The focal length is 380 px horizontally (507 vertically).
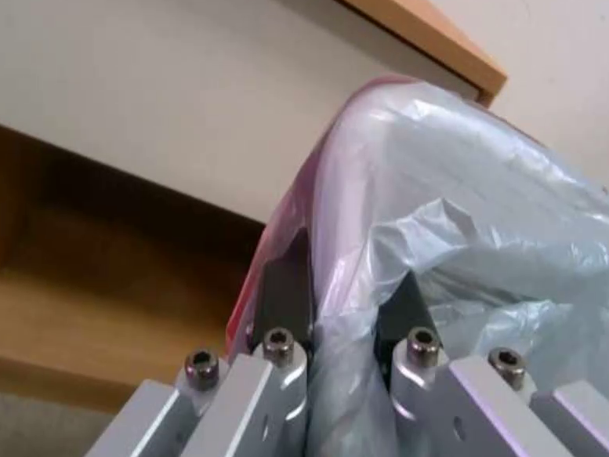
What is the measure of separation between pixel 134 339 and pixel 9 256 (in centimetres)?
17.0

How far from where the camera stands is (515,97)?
70.1 centimetres

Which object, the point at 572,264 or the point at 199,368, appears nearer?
the point at 199,368

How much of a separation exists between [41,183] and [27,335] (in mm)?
186

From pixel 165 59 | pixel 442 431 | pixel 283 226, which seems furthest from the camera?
pixel 165 59

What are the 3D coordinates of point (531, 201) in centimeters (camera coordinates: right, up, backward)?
(8.2, 0.7, -14.0)

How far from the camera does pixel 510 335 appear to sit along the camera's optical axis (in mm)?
142

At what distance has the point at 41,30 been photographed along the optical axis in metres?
0.24

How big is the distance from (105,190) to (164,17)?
1.364 feet

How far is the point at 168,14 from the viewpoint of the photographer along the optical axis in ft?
0.81

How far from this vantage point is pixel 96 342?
1.446ft

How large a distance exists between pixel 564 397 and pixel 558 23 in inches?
28.71

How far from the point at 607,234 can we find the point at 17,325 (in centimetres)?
51.4

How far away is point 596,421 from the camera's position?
0.07 metres

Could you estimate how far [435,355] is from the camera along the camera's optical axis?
0.307ft

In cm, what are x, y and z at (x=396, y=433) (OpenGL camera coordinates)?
(2.4, -4.0, -9.7)

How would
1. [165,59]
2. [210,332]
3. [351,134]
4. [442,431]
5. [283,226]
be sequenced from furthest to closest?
[210,332] > [165,59] > [283,226] > [351,134] > [442,431]

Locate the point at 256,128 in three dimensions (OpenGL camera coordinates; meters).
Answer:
(-0.037, 0.057, -0.294)

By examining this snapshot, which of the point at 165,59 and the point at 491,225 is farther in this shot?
the point at 165,59

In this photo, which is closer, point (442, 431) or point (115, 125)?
point (442, 431)

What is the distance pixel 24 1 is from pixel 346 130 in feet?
0.76

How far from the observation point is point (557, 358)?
0.488 ft

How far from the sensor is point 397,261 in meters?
0.12
